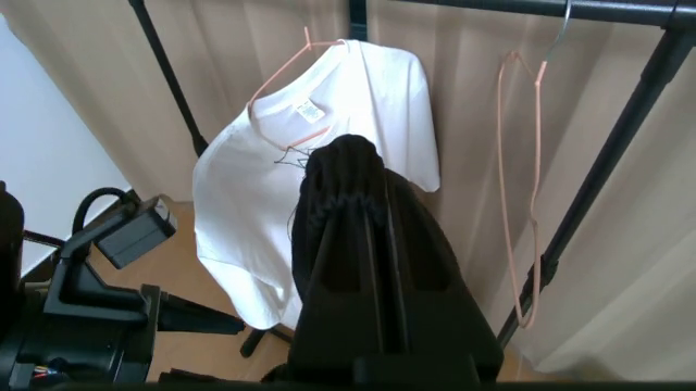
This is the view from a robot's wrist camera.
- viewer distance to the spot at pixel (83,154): 154.8 cm
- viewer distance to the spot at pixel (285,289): 70.9 cm
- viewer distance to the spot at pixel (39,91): 133.6 cm
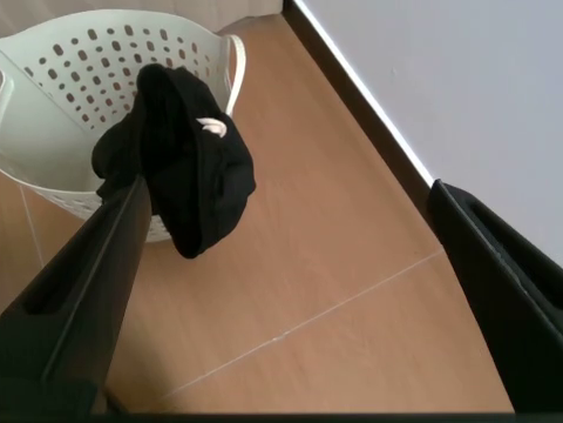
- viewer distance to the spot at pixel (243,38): 108.1 cm
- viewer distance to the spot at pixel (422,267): 85.3 cm
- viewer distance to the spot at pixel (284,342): 76.9 cm
